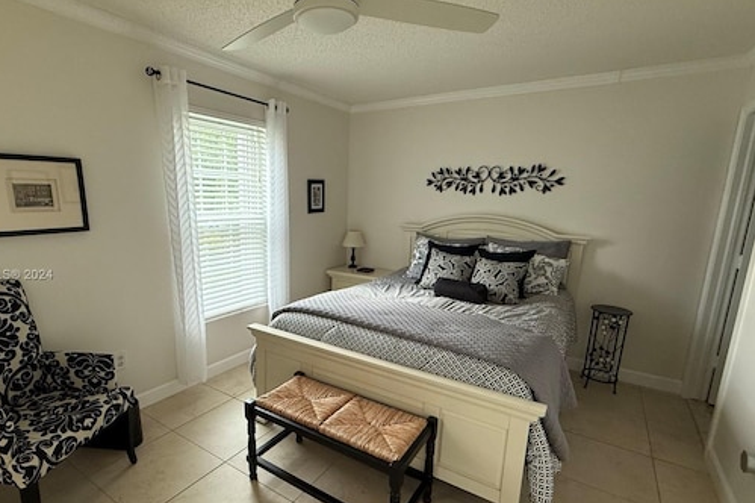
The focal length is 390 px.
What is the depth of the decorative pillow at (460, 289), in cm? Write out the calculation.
Edge pixels: (433, 284), (488, 296)
Real span ≈ 39.7 cm
Span in the image = √((488 - 433)² + (296 - 284)²) = 56 px
Distance = focal length × real span / span in the image = 390 × 39.7 / 56 = 276.5 cm
